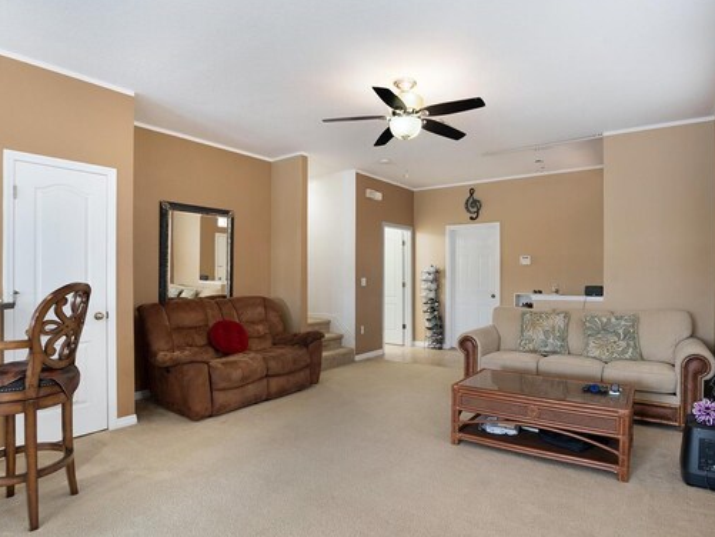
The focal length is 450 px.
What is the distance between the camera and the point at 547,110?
3.93m

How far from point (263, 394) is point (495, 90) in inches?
133

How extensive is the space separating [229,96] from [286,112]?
526 millimetres

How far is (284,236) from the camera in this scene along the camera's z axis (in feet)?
18.8

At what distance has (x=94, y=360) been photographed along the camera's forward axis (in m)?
3.60

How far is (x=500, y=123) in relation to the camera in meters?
4.30

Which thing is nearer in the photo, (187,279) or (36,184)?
(36,184)

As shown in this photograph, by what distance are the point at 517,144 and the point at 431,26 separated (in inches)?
107

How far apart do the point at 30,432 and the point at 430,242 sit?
239 inches

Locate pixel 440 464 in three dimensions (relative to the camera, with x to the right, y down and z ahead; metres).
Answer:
(0.54, 1.27, 2.89)

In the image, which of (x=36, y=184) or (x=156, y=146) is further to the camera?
(x=156, y=146)

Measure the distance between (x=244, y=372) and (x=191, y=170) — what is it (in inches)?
90.7

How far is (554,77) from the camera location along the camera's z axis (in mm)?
3277

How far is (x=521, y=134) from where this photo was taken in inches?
182

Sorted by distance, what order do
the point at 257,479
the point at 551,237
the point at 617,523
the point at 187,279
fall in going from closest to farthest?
the point at 617,523 → the point at 257,479 → the point at 187,279 → the point at 551,237

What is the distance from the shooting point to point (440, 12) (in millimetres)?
2508

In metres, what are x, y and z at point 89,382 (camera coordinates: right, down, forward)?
(-2.03, 0.87, 3.58)

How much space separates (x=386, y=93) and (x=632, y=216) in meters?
2.93

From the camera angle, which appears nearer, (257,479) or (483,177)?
(257,479)

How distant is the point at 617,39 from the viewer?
2725mm

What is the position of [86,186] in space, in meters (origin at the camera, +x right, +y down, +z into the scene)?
(-2.01, -0.61, 3.54)

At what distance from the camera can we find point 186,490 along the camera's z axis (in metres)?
2.63

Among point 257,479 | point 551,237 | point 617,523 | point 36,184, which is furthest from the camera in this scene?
point 551,237
